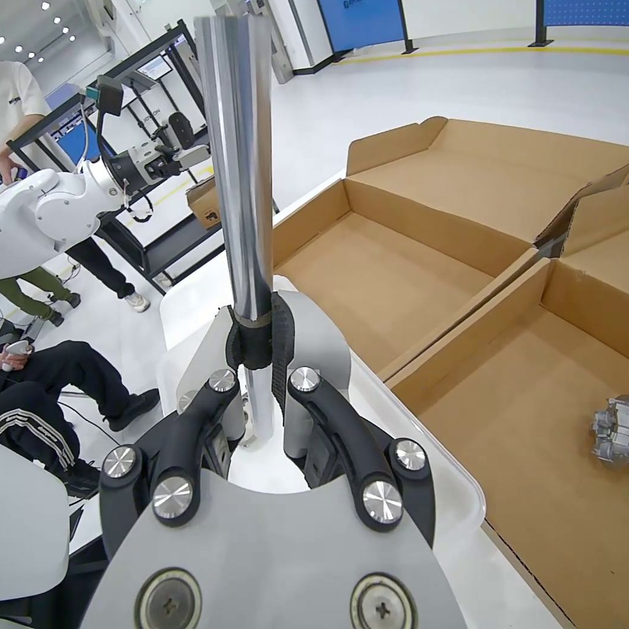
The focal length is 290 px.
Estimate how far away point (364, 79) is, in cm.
279.9
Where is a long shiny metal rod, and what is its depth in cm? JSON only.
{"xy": [233, 46], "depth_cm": 6.3}
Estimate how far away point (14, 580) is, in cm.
26.9
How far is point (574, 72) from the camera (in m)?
1.559
